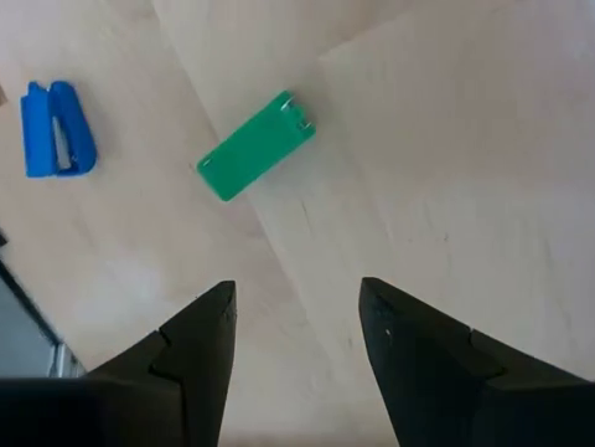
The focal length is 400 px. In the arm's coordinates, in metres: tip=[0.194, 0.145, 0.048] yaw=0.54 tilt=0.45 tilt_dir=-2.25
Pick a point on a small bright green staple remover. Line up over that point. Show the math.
Small bright green staple remover: pixel (277, 129)
Going straight down, the gripper lands at: (345, 211)
Error right in the image ≈ -0.021 m
Error up in the image ≈ 0.033 m
Image right, in the arm's axes = (cos(yaw), sin(yaw)) = (cos(0.54), sin(0.54)) = (0.858, 0.514)
Image up, in the arm's axes = (-sin(yaw), cos(yaw)) = (-0.514, 0.858)
Move = error right * image right + error up * image up = -0.021 * (0.858, 0.514) + 0.033 * (-0.514, 0.858) = (-0.035, 0.018) m
New position = tip + move = (0.194, 0.145) + (-0.035, 0.018) = (0.159, 0.163) m
Distance to move = sqrt((-0.035)^2 + 0.018^2) = 0.039 m
Already lined up (within 0.02 m)? 0.039 >= 0.02, so no
